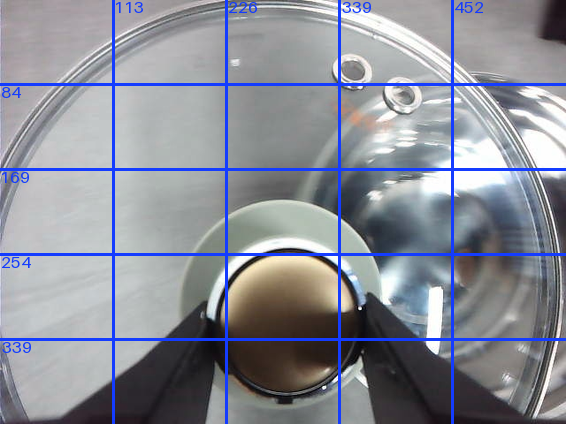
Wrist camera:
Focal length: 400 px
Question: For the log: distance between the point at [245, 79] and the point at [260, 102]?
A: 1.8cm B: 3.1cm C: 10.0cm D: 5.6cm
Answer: B

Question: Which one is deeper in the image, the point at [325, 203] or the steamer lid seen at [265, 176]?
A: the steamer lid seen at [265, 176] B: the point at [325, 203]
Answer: A

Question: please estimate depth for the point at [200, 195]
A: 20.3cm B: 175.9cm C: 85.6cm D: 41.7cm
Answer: D

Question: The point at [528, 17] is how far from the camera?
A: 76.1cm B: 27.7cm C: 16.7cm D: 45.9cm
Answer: D

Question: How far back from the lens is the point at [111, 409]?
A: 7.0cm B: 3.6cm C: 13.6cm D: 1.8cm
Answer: A

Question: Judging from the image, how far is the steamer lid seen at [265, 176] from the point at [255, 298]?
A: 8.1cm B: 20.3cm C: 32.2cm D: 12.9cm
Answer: C

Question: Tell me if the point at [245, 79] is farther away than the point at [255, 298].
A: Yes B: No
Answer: A

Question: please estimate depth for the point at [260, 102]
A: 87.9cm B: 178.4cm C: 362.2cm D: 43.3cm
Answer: D

